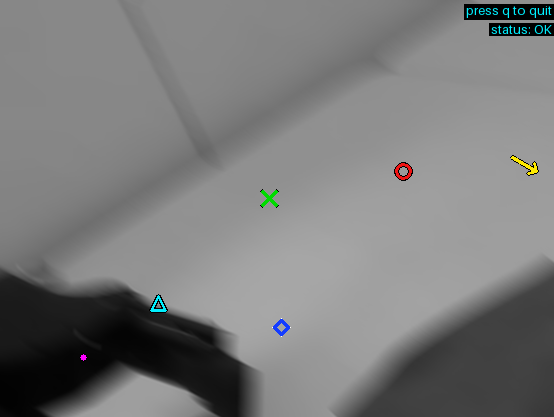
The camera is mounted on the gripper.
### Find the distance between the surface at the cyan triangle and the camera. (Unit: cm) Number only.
68.7

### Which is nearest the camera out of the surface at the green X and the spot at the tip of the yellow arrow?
spot at the tip of the yellow arrow

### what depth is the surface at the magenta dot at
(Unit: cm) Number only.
38.3

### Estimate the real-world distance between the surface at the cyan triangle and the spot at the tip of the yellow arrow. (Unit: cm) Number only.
25.8

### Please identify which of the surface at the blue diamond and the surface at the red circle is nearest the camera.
surface at the blue diamond

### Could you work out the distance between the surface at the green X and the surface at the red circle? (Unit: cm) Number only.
11.4

